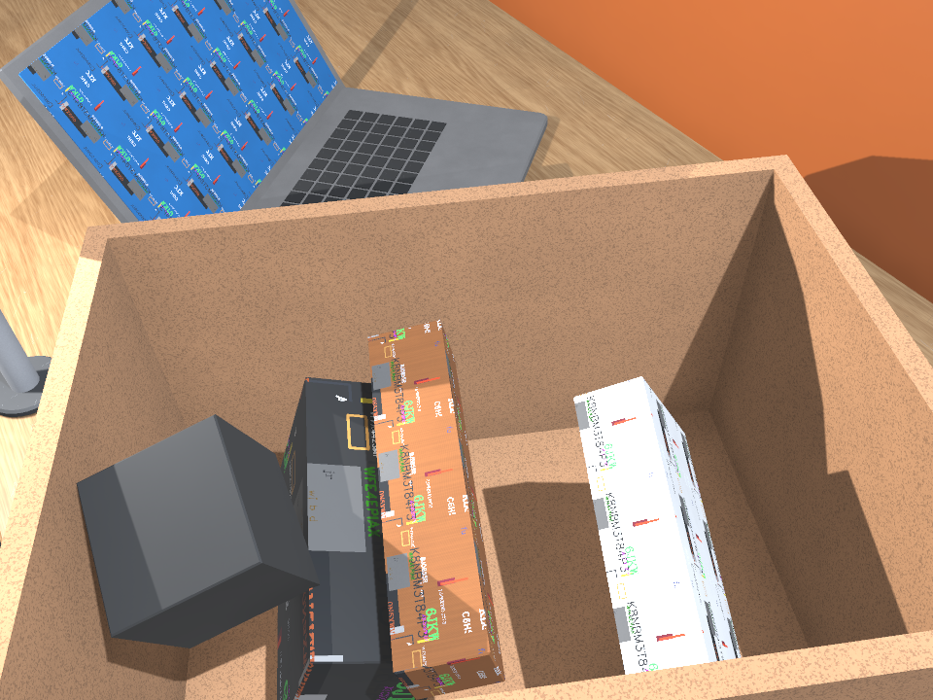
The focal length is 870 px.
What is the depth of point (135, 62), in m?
0.733
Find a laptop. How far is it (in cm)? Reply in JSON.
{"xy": [243, 114], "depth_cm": 83.7}
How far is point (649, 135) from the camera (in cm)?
91.9
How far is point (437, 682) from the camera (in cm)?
38.8
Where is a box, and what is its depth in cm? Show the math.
Position in the image: (431, 518)
Edge pixels: (381, 517), (476, 502)
Size in pixels = sqrt((476 - 381)^2 + (517 - 502)^2) = 96 px
Actual size: about 4.7 cm
Distance = focal length * actual size / size in pixels = 870 * 4.7 / 96 = 42.6 cm
